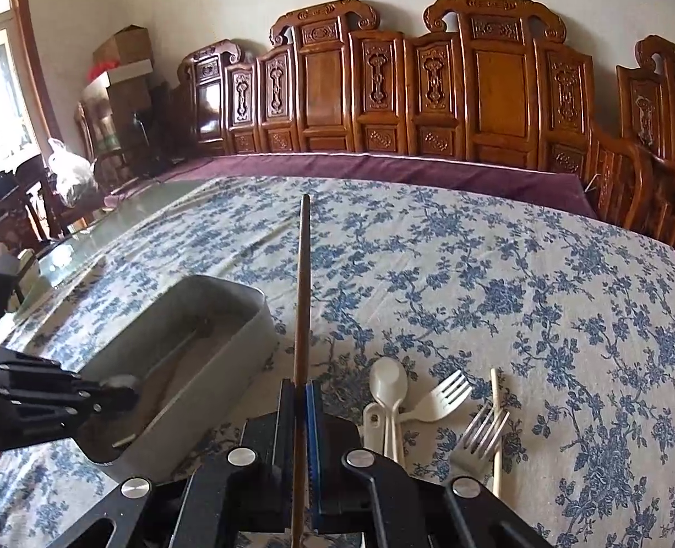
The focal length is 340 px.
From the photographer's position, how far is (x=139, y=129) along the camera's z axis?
4.975ft

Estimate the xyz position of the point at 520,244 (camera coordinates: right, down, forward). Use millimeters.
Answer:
(255, -46, 422)

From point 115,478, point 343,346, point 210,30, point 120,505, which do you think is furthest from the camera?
point 210,30

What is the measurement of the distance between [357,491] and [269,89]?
5.369ft

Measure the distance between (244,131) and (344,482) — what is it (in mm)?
1710

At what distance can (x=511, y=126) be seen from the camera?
982 mm

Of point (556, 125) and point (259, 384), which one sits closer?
point (259, 384)

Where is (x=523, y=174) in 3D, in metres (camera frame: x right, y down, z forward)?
(0.601, -0.330, 0.943)

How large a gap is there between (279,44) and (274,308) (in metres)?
1.43

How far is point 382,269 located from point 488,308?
0.444ft

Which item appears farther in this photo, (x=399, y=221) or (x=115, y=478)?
(x=399, y=221)

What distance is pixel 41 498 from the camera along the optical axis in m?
0.17

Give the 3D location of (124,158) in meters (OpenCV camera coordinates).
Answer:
(-1.142, -0.671, 1.522)

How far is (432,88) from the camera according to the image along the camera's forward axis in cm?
107.2

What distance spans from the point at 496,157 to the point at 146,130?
1684 mm

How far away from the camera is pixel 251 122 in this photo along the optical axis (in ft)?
4.92

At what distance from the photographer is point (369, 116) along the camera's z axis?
1.22 metres

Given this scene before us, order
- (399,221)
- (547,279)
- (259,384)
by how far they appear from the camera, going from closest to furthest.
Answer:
(259,384)
(547,279)
(399,221)

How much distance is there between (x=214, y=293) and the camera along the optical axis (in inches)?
13.43

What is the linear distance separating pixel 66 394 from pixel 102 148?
2023 millimetres

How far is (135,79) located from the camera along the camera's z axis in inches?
59.83

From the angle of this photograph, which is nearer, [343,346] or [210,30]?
[343,346]

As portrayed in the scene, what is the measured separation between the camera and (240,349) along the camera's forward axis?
262mm
